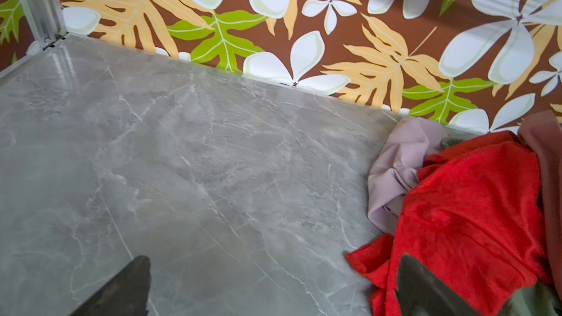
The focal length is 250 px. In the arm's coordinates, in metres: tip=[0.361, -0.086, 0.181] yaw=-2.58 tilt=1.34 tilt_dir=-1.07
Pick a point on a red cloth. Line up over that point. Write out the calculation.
Red cloth: at (469, 218)
Going straight down, the gripper lands: below the picture
Error right in the picture: about 0.235 m
Error up in the picture: about 0.103 m
Picture right, in the arm's axes = (cos(yaw), sin(yaw)) = (cos(-2.58), sin(-2.58)) = (-0.846, -0.533)
Picture up, in the arm's axes = (-sin(yaw), cos(yaw)) = (0.533, -0.846)
Move = error right * picture right + error up * picture up = 0.235 * (-0.846, -0.533) + 0.103 * (0.533, -0.846) = (-0.144, -0.212) m
Target = tip + move = (0.361, -0.086) + (-0.144, -0.212) = (0.217, -0.298) m
Length of the move = sqrt((-0.144)^2 + (-0.212)^2) = 0.256 m
Lined up before moving (within 0.02 m)? 0.256 >= 0.02, so no
